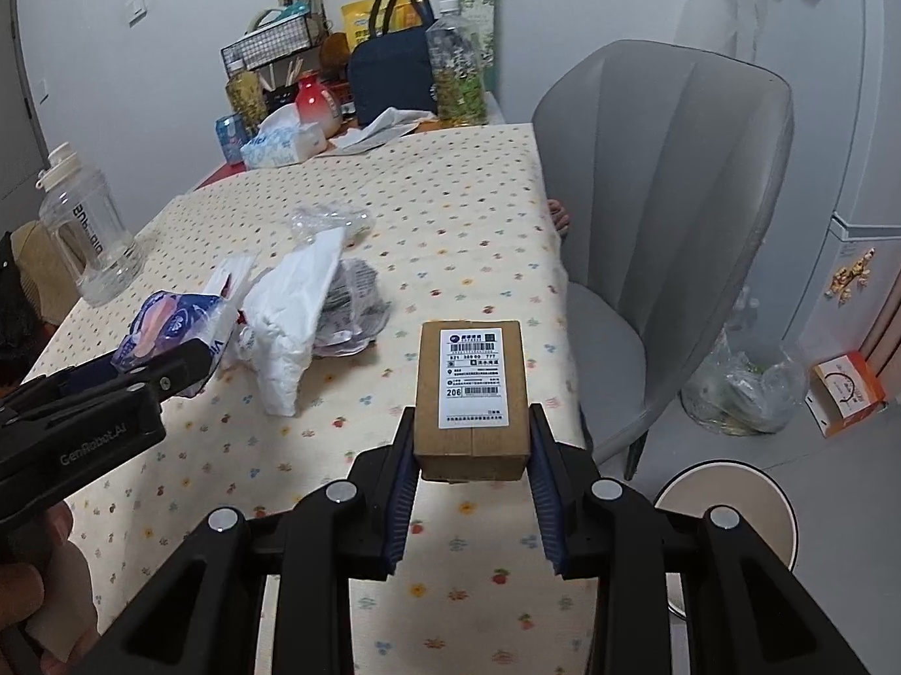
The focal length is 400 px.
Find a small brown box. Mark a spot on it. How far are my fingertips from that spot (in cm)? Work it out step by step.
Where the fingertips would meet: at (472, 423), depth ~ 12.9 cm
Small brown box: at (471, 396), depth ~ 11.1 cm
Ahead = object depth - fingertip depth = 11.1 - 12.9 = -1.8 cm
Right of the fingertips ~ 0.0 cm
Down from the fingertips ~ -1.3 cm
Straight-line distance = sqrt(ahead**2 + right**2 + down**2) = sqrt((-1.8)**2 + 0.0**2 + (-1.3)**2) = 2.2 cm
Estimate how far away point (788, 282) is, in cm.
82.2
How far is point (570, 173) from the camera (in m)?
0.658
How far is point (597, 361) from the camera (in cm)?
60.8
